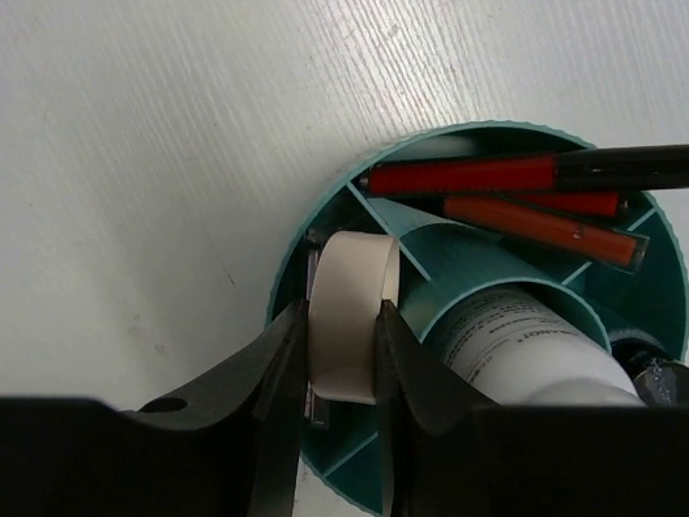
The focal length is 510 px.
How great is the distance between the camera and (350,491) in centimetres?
18.0

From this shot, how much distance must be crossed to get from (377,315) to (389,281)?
0.015 m

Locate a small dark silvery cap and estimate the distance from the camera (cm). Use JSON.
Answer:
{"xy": [658, 381], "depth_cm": 15.0}

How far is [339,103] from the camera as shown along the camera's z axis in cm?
24.2

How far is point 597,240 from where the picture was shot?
0.510 feet

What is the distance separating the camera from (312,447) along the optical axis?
7.06 inches

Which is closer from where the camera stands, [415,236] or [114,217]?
[415,236]

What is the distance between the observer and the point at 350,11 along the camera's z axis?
23.3 cm

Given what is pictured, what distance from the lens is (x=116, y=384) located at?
0.267 m

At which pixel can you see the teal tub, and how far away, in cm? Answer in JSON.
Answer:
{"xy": [495, 133], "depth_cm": 16.1}

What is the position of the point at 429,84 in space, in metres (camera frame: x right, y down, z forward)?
(0.041, -0.083, 0.242)

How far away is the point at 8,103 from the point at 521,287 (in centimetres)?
23.5

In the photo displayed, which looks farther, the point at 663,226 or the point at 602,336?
the point at 663,226

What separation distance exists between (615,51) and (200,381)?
0.828 feet

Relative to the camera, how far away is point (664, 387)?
0.151 meters

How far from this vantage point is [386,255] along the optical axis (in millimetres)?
135

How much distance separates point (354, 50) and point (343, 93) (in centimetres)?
2.0

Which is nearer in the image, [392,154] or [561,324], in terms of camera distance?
[561,324]

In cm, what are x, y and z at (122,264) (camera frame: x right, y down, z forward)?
(-10.9, 0.3, 25.3)
